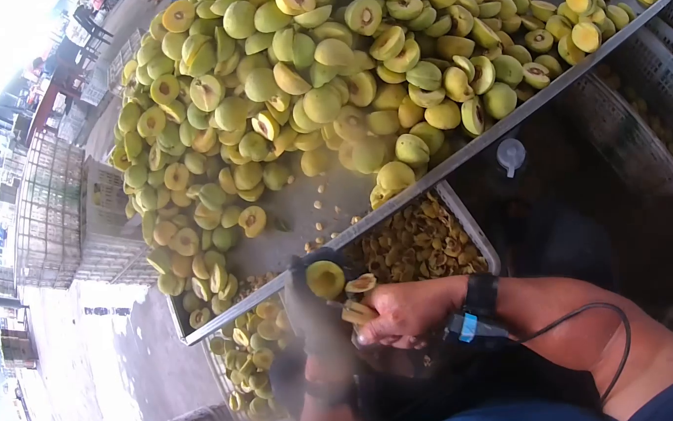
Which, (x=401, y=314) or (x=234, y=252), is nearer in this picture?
(x=401, y=314)

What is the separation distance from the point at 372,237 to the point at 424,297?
0.444m

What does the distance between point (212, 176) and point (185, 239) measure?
0.150 m

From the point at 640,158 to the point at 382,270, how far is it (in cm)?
77.7

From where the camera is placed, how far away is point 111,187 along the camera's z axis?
980mm

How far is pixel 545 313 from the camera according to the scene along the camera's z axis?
255 mm

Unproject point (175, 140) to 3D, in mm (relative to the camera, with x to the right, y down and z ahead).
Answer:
(-331, -139, 545)

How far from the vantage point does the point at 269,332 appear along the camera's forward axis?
0.703m

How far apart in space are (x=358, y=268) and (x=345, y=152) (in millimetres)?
341

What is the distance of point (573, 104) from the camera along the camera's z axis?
0.573 m

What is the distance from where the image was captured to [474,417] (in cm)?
27.1

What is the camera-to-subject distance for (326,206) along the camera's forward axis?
55.3 centimetres

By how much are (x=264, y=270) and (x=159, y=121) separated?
0.363m

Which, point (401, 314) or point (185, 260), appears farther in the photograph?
point (185, 260)

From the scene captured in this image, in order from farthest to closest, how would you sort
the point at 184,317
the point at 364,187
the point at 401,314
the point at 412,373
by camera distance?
the point at 412,373 → the point at 184,317 → the point at 364,187 → the point at 401,314

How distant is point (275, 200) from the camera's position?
0.608 meters

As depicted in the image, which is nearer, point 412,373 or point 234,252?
point 234,252

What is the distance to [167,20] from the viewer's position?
38.8 cm

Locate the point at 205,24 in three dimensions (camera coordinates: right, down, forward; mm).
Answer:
(-226, -303, 400)

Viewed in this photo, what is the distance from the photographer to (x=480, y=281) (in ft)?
0.984

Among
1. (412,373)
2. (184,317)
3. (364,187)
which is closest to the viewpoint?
(364,187)

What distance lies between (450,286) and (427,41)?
14.92 inches

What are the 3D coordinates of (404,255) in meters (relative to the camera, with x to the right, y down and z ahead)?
(0.161, 0.108, 0.703)
